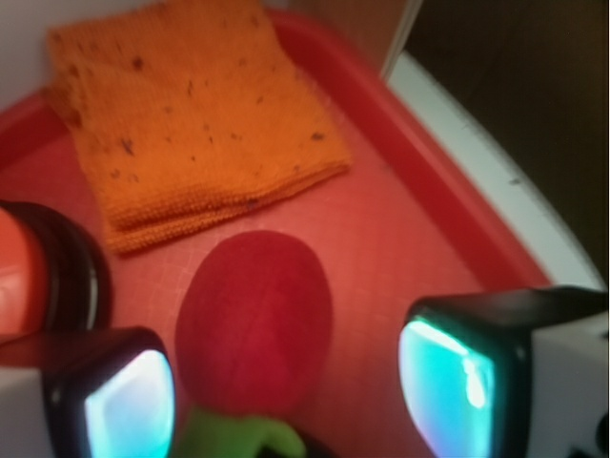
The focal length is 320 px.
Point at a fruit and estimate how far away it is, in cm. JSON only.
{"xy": [253, 320], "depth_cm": 7.9}
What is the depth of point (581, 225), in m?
0.173
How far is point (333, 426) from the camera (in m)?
0.109
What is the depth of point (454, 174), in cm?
12.5
